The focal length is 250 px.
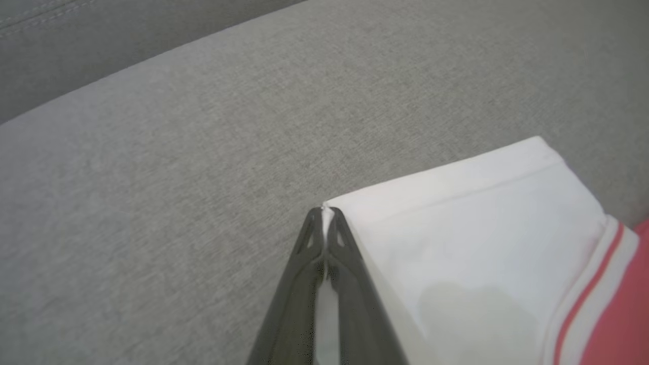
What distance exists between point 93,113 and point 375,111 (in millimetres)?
145

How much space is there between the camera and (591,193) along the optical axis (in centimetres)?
12.3

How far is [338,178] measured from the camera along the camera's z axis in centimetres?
11.3

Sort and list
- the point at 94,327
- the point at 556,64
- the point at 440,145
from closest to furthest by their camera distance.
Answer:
the point at 94,327 < the point at 440,145 < the point at 556,64

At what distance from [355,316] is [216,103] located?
0.385 feet

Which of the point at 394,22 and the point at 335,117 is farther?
the point at 394,22

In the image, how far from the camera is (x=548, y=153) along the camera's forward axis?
125mm

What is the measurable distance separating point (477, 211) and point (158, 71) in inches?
7.13

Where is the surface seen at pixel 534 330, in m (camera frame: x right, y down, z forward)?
(0.081, 0.052, 0.091)

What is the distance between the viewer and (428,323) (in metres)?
0.090

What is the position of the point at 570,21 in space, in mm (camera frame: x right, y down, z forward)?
(190, -133, 177)

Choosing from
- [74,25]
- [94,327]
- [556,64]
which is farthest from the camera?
[74,25]

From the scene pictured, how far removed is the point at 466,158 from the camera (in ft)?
0.399

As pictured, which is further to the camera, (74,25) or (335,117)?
(74,25)

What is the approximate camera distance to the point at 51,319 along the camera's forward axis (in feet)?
0.279

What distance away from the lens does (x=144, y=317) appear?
8.8 centimetres

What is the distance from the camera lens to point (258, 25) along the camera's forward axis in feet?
0.513

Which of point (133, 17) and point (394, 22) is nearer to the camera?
point (394, 22)

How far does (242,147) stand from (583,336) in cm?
16.3

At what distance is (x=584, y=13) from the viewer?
18.6 centimetres

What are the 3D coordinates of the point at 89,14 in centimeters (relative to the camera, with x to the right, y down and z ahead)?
(-19.2, -14.7, 18.8)

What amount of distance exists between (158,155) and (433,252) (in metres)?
0.127

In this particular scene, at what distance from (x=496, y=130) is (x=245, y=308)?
14.8 cm
